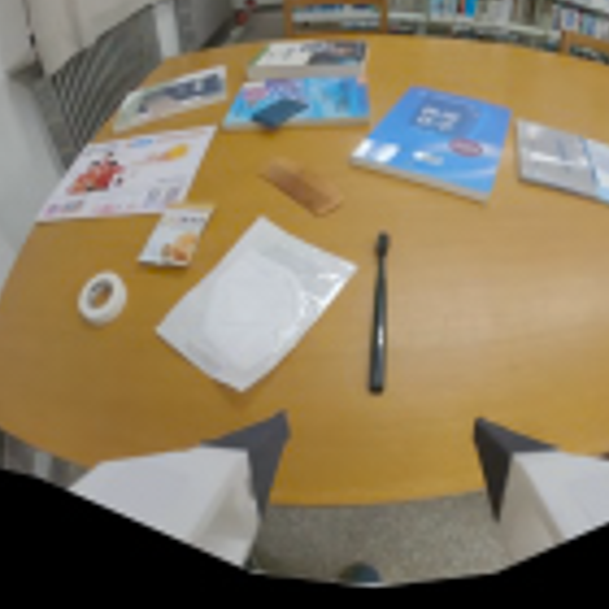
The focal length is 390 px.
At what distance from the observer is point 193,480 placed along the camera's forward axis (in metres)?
0.086

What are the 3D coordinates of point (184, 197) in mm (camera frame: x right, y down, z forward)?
(-178, -146, 517)

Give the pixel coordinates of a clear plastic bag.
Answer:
(254, 302)

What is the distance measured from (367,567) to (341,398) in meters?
0.773

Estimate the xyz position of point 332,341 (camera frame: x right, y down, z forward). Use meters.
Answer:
(0.027, 0.037, 0.372)

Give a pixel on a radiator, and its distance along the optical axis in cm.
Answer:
(97, 71), 147.9 cm

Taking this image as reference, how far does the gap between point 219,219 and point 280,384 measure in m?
0.243

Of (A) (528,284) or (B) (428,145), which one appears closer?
(A) (528,284)

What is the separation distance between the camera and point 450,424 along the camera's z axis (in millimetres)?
311

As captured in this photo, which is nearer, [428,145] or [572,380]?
[572,380]

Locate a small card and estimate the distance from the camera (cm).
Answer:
(176, 237), 46.0 cm

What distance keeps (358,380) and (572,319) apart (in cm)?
24.4

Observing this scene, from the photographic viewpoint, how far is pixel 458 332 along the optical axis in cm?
35.8

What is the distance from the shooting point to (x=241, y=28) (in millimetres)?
3253

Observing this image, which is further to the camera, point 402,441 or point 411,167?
point 411,167

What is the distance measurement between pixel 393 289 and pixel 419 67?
2.059ft

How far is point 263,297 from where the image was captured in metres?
0.403

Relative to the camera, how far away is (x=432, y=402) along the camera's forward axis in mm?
324

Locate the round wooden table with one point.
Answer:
(541, 324)

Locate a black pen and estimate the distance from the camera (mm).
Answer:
(380, 315), 372 mm

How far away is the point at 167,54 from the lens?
2422 mm

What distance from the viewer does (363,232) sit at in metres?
0.447
